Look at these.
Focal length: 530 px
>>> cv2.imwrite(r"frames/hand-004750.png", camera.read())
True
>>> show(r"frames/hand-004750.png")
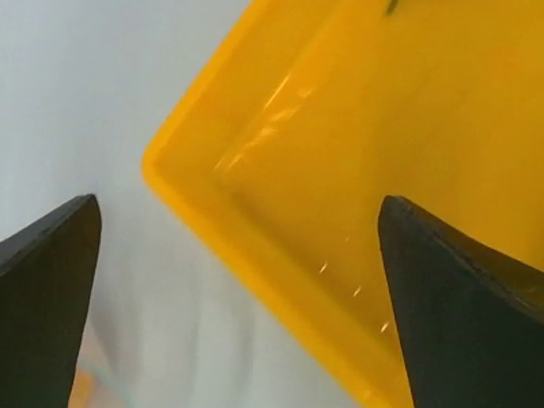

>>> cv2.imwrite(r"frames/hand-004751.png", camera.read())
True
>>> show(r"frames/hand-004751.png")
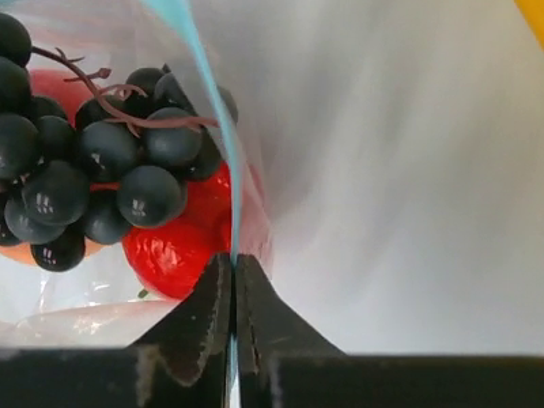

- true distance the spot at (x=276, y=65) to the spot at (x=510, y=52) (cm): 10
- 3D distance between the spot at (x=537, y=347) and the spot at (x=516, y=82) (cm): 11
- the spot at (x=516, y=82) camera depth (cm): 21
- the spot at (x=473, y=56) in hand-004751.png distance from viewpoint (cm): 22
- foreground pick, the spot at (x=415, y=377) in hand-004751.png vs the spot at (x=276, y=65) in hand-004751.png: spot at (x=415, y=377) in hand-004751.png
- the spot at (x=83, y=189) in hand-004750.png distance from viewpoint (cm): 47
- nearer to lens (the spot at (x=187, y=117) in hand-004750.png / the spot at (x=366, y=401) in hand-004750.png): spot at (x=366, y=401) in hand-004750.png
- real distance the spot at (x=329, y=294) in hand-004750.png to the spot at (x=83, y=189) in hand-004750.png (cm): 25
